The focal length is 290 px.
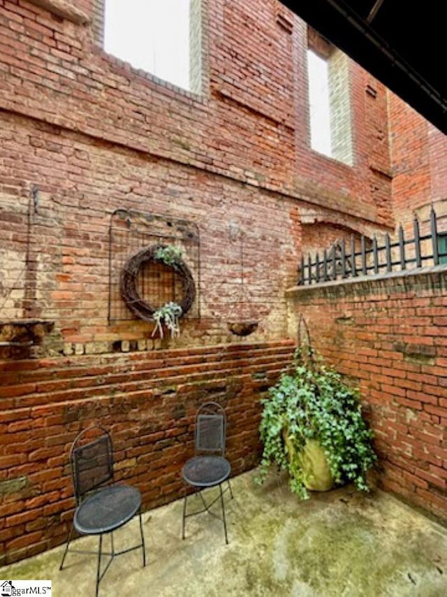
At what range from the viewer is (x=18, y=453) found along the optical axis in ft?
7.48

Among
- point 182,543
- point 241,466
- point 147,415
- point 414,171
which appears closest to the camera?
point 182,543

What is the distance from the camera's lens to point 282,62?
14.5 ft

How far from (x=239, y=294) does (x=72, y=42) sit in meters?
3.08

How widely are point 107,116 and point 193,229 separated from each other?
1399mm

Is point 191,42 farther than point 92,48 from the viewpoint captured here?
Yes

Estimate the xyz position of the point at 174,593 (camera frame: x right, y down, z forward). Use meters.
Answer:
(-0.33, 1.98, 1.93)

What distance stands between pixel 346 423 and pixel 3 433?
3091 mm

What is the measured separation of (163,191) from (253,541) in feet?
11.1

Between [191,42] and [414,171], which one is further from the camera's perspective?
[414,171]

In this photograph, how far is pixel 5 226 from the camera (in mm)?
2400

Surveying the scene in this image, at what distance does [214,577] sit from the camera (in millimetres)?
2043

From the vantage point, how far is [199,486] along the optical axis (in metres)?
2.32

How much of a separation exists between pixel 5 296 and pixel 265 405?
2.89 metres

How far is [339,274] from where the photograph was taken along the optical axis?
148 inches

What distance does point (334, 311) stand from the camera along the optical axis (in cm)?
352

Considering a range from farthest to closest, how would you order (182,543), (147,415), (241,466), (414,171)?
1. (414,171)
2. (241,466)
3. (147,415)
4. (182,543)

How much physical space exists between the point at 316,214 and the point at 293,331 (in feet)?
6.44

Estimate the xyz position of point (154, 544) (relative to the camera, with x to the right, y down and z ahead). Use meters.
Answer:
(-0.57, 2.01, 2.36)

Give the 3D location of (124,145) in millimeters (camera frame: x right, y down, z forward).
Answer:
(-1018, -1572, 2967)

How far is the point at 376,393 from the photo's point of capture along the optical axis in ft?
9.97

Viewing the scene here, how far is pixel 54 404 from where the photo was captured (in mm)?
2434
